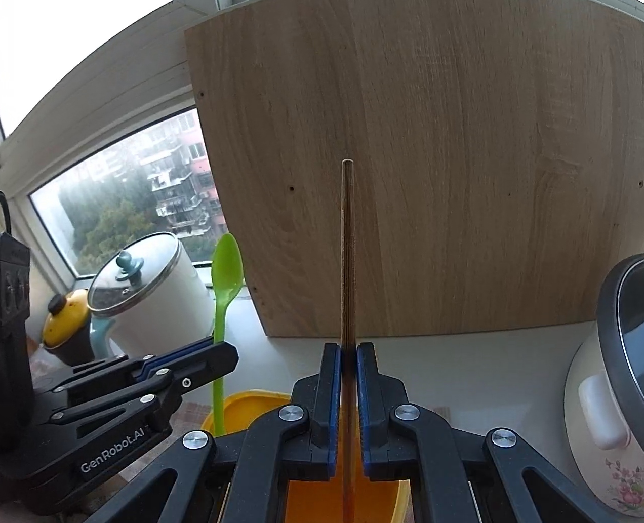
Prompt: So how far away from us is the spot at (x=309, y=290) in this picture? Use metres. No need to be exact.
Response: 0.38 m

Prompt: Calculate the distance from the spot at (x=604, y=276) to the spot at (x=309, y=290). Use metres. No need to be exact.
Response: 0.39 m

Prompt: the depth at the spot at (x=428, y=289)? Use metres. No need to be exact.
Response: 0.34 m

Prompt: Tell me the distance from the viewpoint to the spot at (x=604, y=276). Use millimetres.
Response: 278 mm

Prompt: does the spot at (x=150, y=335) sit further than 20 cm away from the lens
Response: Yep

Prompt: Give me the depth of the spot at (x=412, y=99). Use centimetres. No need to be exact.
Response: 25 cm

